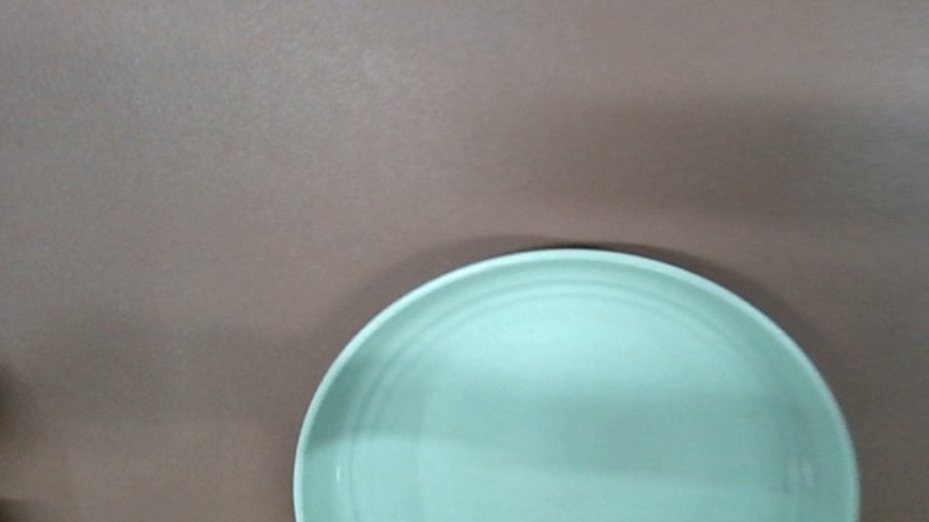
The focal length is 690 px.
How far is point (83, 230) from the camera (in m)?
0.242
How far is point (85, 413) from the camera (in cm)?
26.8
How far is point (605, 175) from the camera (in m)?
0.227
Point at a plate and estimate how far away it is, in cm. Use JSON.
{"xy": [573, 307], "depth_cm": 23.7}
